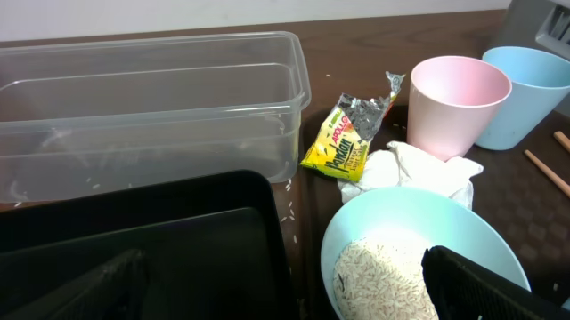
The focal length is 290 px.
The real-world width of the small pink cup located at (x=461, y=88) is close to 2.8 inches.
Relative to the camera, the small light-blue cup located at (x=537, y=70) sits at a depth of 11.1 inches.
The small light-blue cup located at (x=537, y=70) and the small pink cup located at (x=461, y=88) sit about 3.2 inches from each other.
